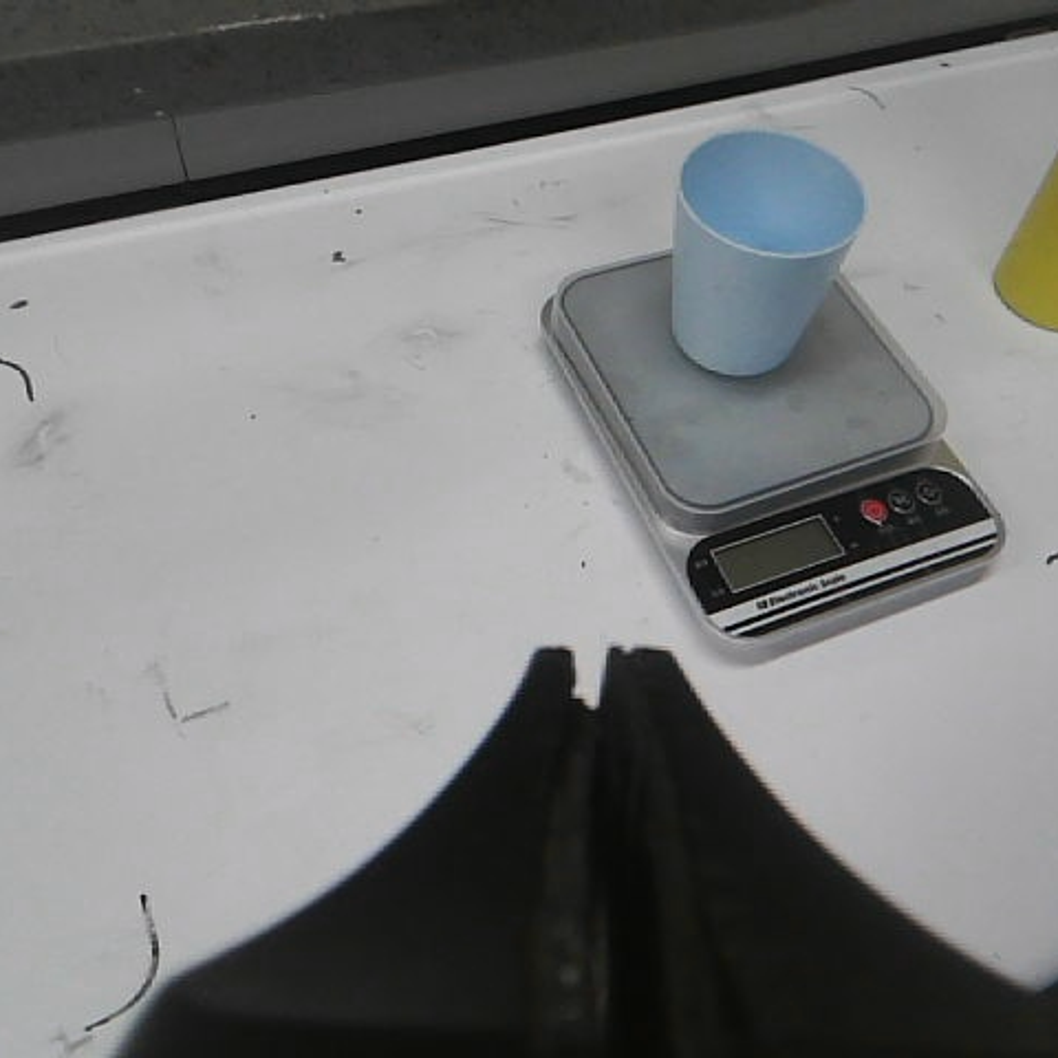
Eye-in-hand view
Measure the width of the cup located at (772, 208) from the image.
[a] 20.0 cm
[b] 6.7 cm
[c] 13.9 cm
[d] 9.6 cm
b
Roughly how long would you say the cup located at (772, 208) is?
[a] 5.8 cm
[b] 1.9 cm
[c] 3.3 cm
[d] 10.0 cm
d
